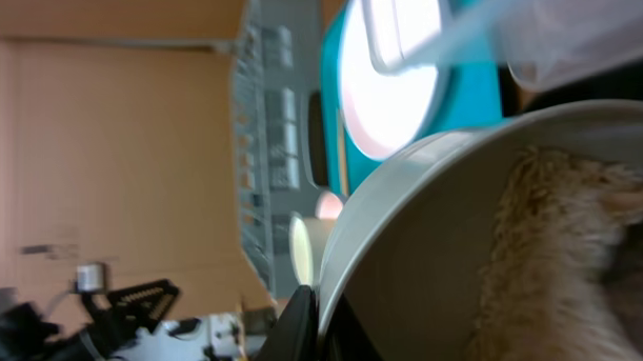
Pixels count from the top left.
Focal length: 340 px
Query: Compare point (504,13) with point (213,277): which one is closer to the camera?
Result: point (504,13)
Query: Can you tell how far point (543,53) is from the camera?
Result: 8 in
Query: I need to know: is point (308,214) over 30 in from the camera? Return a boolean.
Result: false
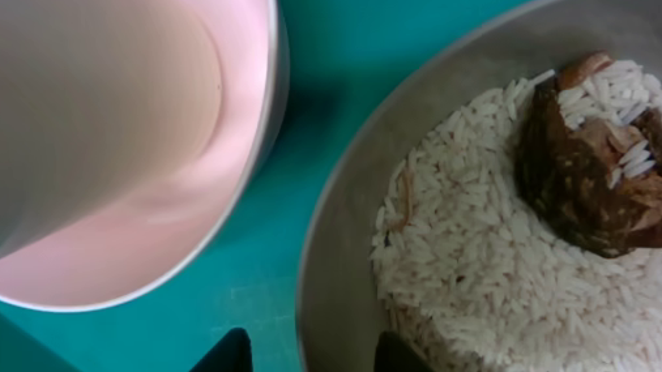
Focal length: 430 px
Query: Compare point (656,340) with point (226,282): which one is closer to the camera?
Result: point (656,340)
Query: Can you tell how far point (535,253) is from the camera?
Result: 4 in
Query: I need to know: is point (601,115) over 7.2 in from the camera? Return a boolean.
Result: false
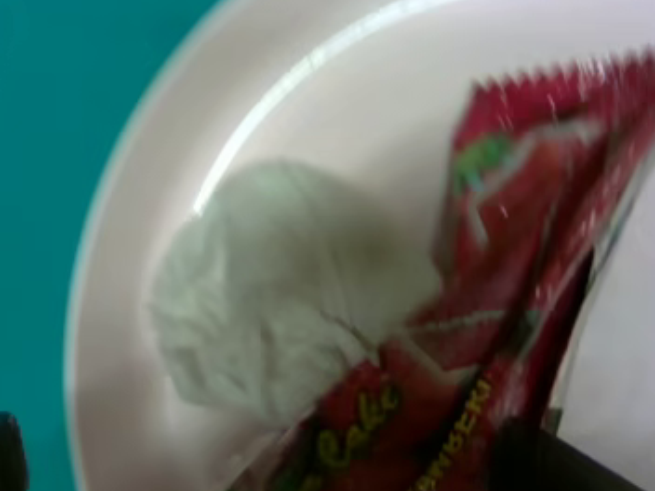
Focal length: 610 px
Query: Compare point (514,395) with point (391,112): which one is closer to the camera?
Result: point (514,395)
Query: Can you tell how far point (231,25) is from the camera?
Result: 5 in
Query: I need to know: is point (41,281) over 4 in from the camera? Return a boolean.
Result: true
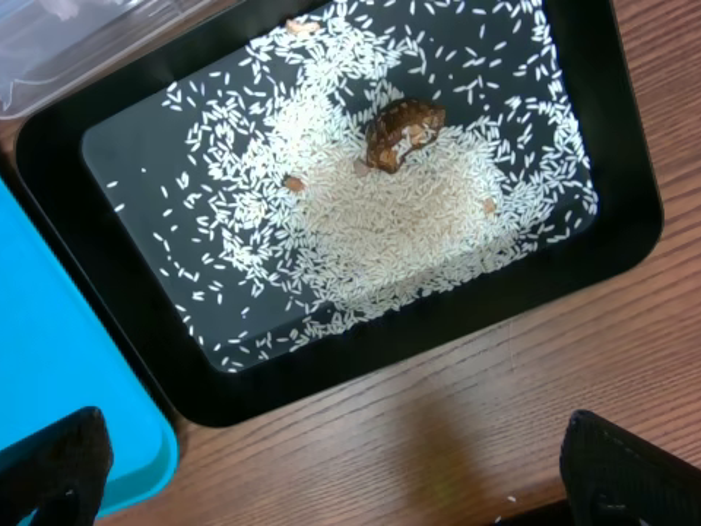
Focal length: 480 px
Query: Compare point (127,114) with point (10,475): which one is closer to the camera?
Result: point (10,475)
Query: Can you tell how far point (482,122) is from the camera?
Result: 10 in
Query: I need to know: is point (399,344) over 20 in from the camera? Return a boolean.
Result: false
